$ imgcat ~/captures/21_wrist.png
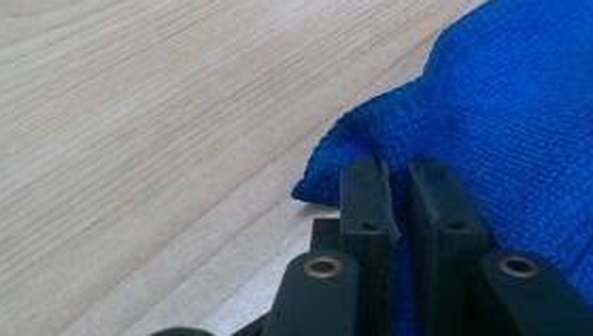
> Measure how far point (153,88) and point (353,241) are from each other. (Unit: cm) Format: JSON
{"answer_cm": 9.0}
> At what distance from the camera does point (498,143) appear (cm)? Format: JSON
{"answer_cm": 9.3}
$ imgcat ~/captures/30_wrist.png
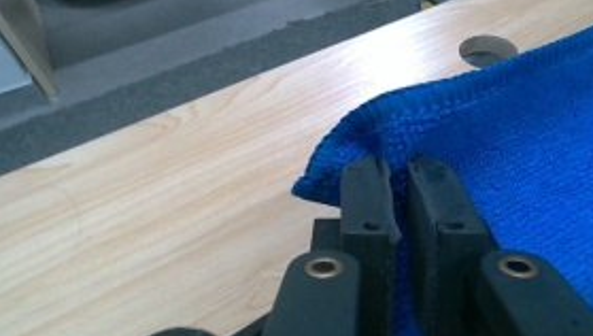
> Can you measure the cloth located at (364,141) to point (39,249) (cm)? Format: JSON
{"answer_cm": 27.0}
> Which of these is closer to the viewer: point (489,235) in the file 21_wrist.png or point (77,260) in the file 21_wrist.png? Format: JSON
{"answer": "point (489,235) in the file 21_wrist.png"}
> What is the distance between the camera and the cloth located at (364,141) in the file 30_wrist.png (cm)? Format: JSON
{"answer_cm": 10.9}
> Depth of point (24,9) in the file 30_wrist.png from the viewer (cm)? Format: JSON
{"answer_cm": 149.4}
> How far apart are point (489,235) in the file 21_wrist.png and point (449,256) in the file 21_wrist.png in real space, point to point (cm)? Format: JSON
{"answer_cm": 0.8}
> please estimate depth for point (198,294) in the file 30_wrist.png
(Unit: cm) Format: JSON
{"answer_cm": 26.8}
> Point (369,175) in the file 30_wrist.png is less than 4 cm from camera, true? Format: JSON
{"answer": false}
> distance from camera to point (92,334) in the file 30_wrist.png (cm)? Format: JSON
{"answer_cm": 26.2}
